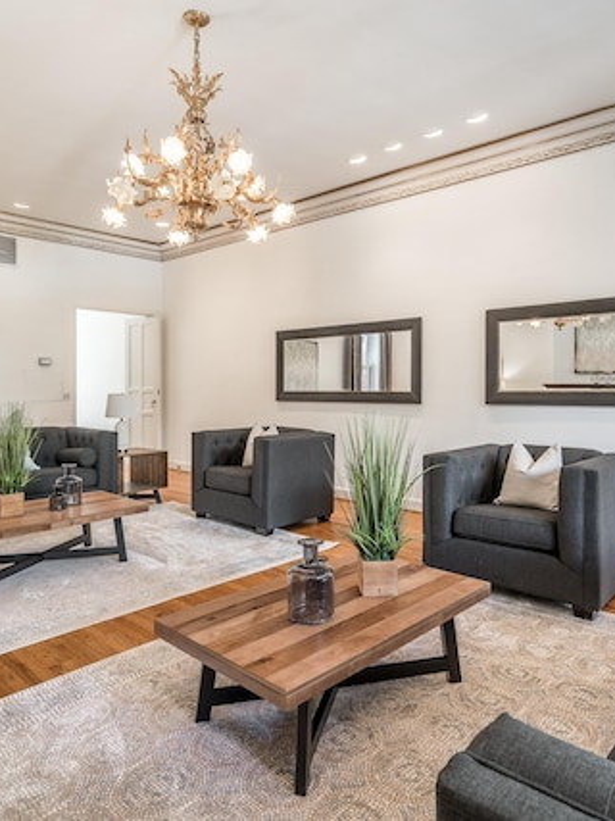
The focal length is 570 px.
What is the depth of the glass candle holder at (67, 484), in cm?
379.3
